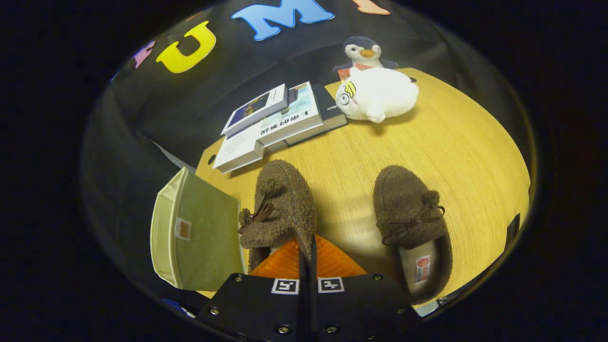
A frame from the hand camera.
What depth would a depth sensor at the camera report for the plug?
I can't tell, because I don't see any plug.
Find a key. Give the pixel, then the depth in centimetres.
I don't see a key.
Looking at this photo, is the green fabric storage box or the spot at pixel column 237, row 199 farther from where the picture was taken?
The spot at pixel column 237, row 199.
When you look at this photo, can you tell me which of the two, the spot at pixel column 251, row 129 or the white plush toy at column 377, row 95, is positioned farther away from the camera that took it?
The spot at pixel column 251, row 129.
